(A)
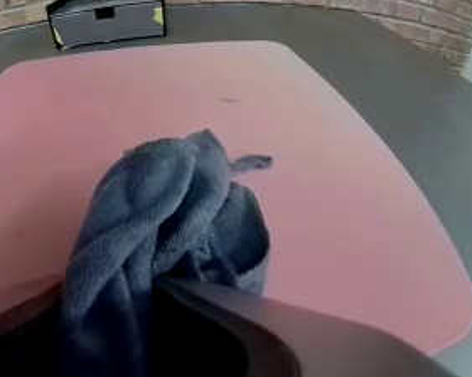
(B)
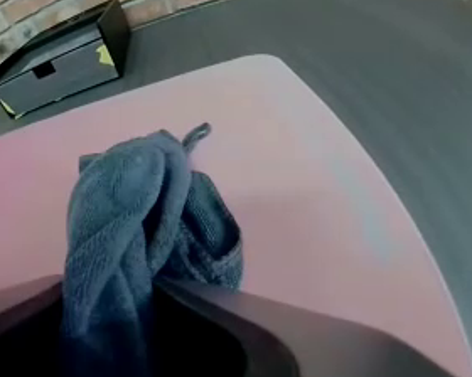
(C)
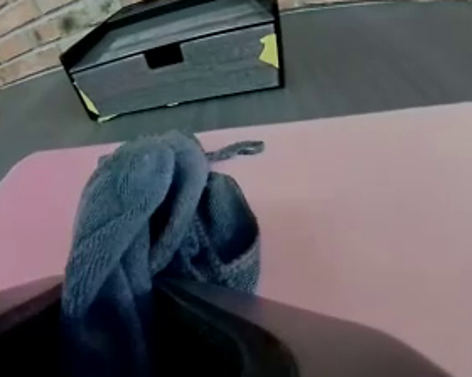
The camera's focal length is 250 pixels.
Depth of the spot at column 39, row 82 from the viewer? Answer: 38.9 cm
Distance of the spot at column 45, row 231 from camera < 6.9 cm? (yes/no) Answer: no
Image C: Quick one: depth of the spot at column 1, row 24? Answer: 31.9 cm
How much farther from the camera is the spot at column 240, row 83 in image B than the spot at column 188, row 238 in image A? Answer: 12.3 cm
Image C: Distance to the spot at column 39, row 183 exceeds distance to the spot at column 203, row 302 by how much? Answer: 9.0 cm
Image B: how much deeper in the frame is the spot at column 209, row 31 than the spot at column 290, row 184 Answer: 18.9 cm
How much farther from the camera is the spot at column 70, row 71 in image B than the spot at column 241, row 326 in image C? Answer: 18.4 cm
